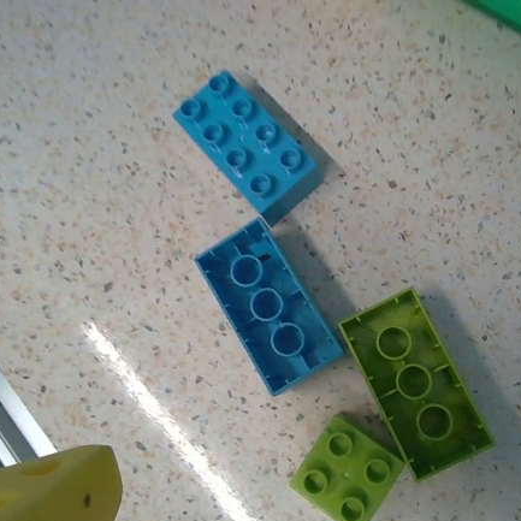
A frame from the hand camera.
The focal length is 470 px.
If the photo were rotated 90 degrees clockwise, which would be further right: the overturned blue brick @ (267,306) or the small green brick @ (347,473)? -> the overturned blue brick
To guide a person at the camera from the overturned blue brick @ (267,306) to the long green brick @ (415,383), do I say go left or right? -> right
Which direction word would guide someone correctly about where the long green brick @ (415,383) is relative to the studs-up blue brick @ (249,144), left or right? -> right
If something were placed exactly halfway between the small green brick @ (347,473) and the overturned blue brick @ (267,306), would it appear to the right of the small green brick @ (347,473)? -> no
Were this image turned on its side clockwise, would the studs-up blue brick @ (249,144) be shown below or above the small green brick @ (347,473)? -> above
